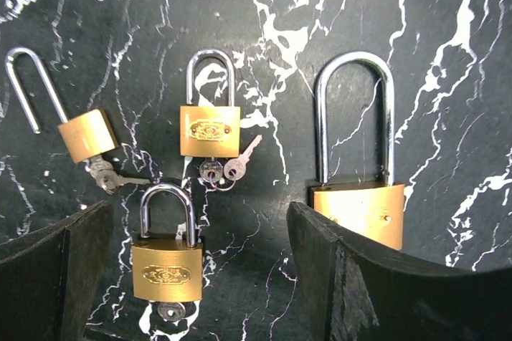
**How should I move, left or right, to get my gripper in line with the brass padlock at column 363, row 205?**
Right

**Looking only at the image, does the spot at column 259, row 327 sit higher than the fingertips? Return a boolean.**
False

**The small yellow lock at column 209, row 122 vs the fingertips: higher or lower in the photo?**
Higher

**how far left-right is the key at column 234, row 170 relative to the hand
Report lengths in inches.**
Right: 0.8 inches

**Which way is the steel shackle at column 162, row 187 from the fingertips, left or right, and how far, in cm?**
Left: 2.6 centimetres

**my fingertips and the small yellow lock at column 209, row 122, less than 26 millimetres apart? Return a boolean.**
False

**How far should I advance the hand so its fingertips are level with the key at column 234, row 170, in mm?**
49 millimetres

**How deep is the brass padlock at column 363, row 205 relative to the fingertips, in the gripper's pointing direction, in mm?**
23 millimetres

